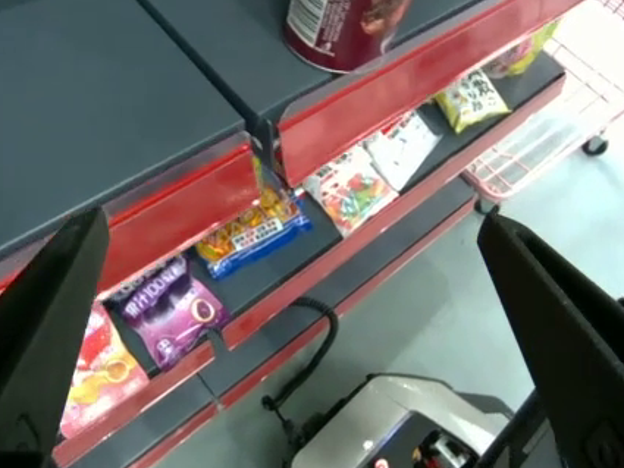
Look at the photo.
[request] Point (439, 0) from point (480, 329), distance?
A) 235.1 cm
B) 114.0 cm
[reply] B
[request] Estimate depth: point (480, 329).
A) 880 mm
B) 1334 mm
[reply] B
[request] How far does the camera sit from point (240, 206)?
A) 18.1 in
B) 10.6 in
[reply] B
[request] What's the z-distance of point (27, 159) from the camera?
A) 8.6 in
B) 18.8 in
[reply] A
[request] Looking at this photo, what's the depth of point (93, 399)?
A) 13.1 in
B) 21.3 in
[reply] B
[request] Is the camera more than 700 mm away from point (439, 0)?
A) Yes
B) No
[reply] B
